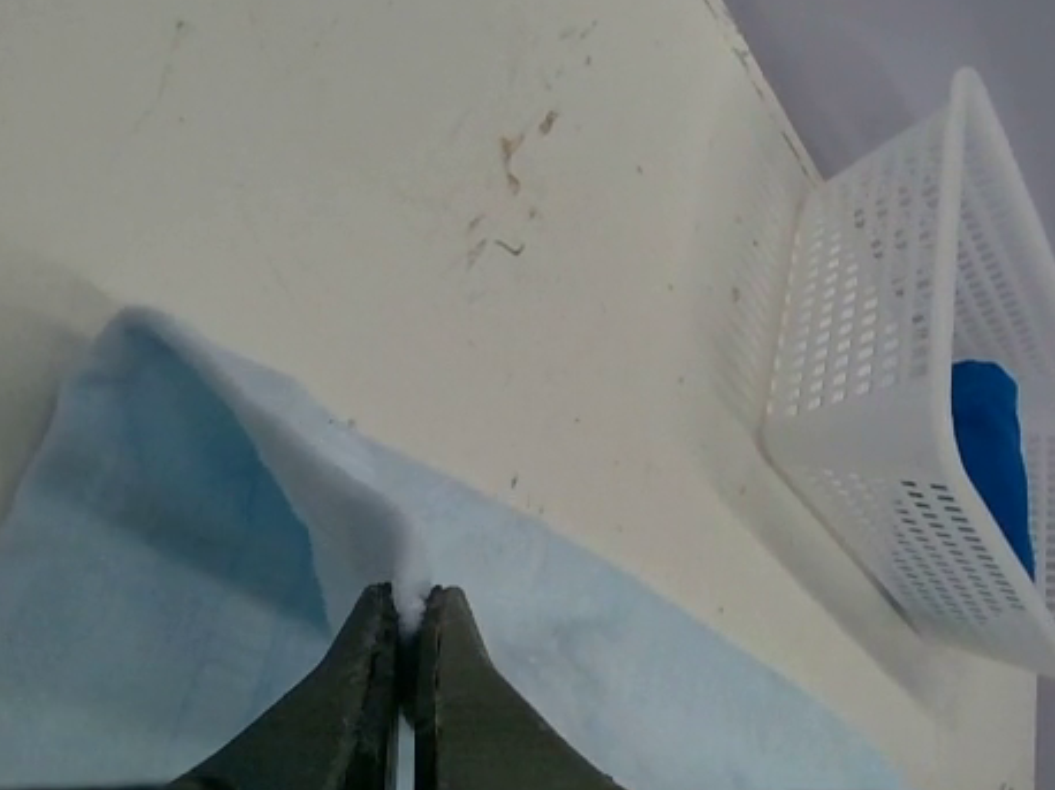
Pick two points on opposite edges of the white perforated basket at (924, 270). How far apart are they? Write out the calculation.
True size ≈ 32.1 cm
Opposite edges: (843, 173), (1028, 666)
Size in the image = √((1028 − 843)² + (666 − 173)²) = 527 px
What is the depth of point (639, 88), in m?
0.432
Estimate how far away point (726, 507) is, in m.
0.449
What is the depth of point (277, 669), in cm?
24.5
